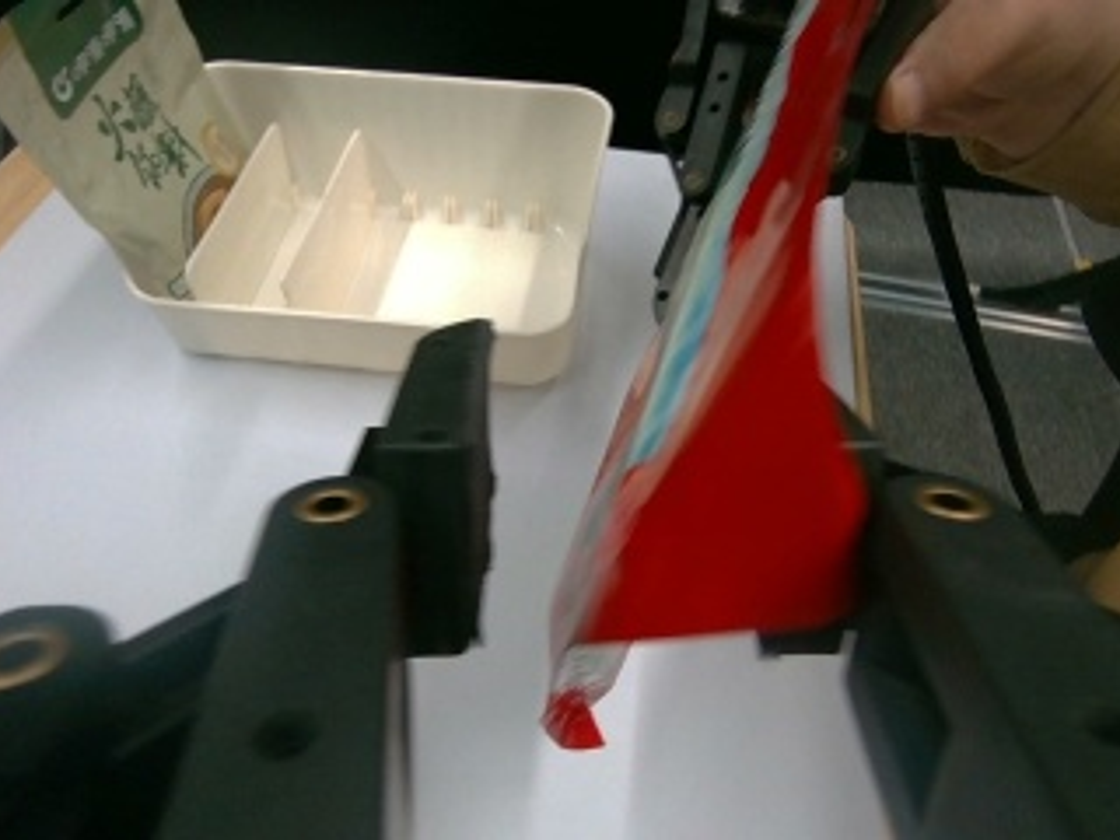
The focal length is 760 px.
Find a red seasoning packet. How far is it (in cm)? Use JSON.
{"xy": [719, 530], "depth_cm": 7.8}
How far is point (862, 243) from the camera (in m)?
1.413
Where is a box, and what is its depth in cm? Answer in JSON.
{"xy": [404, 222], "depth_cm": 46.5}
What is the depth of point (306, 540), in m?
0.072
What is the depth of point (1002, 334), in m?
1.294
